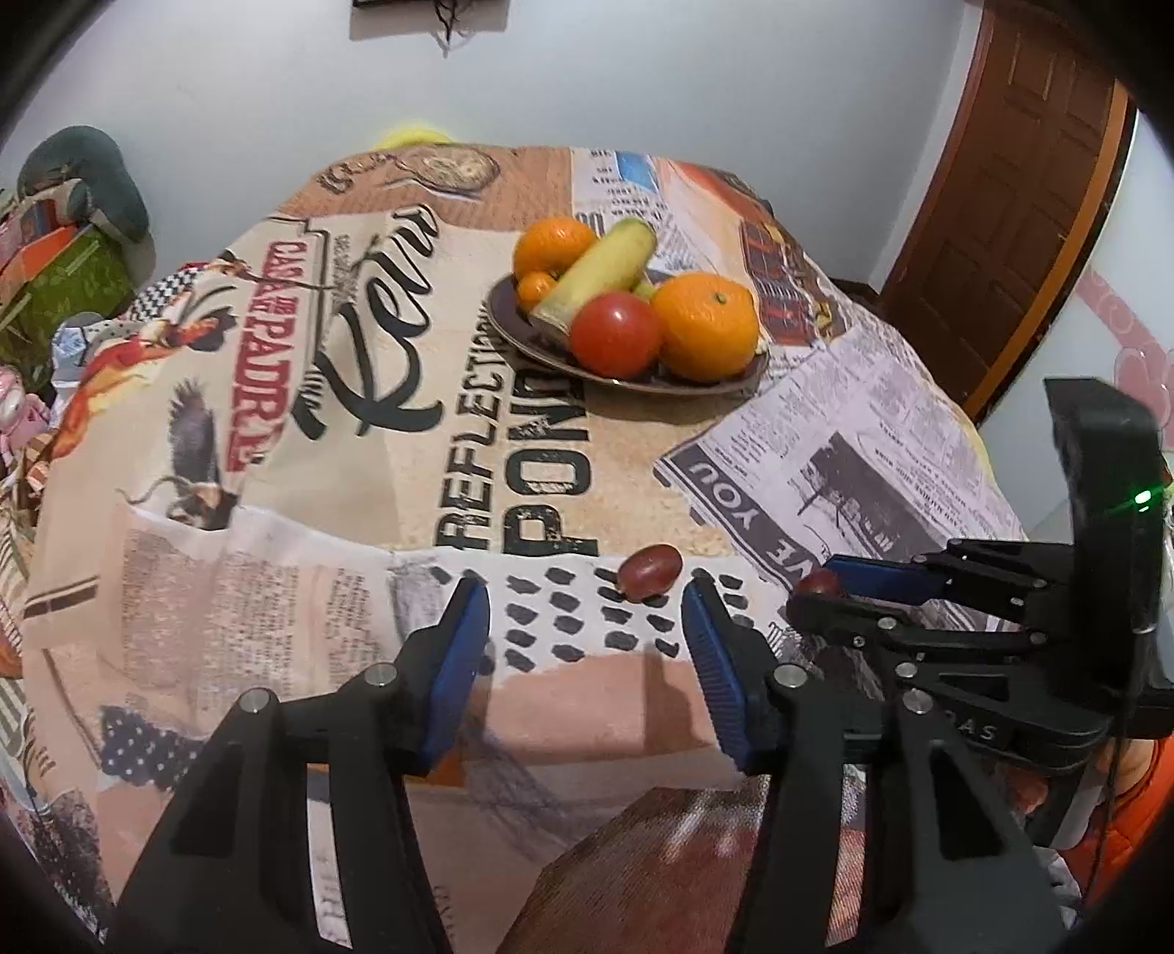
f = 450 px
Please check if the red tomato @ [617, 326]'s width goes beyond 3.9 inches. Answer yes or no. No.
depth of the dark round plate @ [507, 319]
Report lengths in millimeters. 263 millimeters.
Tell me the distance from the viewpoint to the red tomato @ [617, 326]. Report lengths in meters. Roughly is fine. 0.21 meters.
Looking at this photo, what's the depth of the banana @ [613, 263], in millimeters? 256 millimeters.
